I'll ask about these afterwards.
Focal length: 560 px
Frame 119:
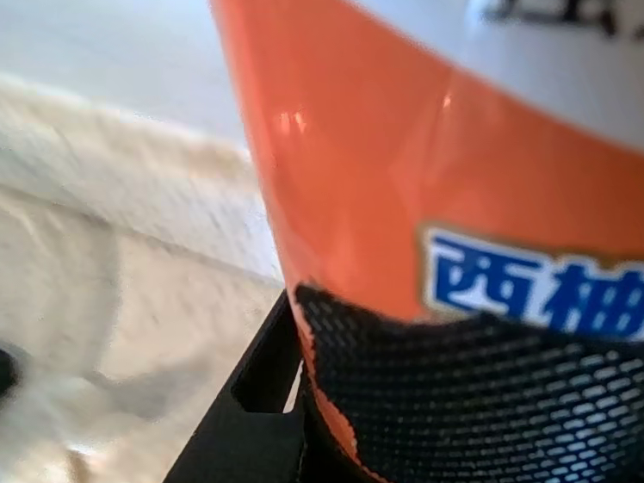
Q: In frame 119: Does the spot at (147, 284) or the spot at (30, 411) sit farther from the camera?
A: spot at (147, 284)
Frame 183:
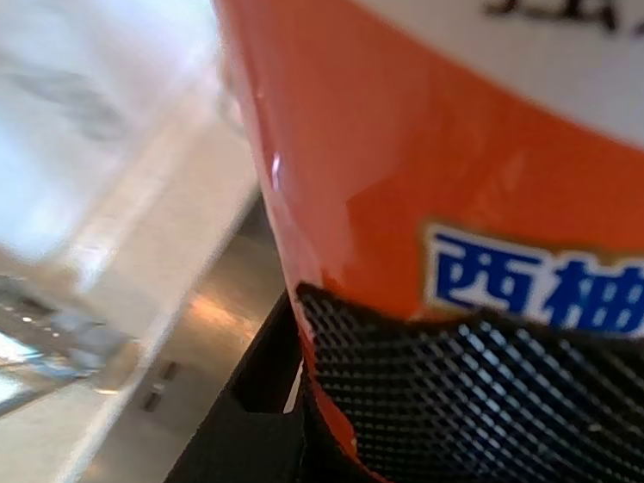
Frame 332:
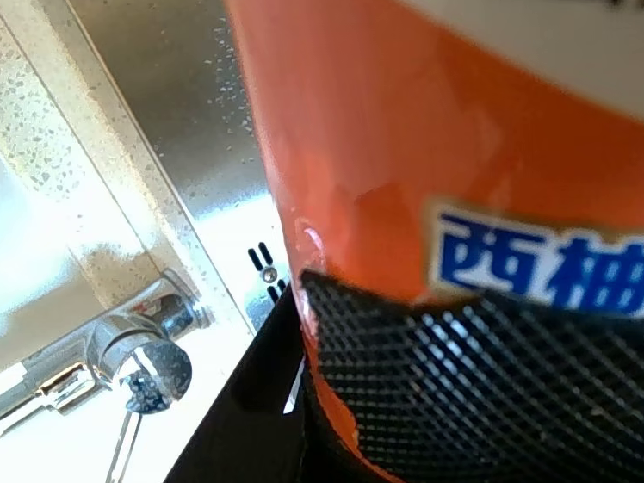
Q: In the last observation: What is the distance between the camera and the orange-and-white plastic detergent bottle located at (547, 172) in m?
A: 0.042
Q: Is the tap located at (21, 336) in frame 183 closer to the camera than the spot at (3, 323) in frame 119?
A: no
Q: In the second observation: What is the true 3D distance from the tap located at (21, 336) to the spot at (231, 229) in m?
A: 0.195
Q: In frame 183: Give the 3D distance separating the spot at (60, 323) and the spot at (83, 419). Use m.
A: 0.088
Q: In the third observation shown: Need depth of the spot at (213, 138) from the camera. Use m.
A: 0.374
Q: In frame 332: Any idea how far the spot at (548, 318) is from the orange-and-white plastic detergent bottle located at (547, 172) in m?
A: 0.015
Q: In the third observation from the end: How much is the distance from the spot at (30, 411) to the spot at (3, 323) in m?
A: 0.035
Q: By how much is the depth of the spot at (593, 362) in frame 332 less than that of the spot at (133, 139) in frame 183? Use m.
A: 0.483
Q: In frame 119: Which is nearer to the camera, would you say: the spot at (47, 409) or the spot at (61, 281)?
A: spot at (47, 409)
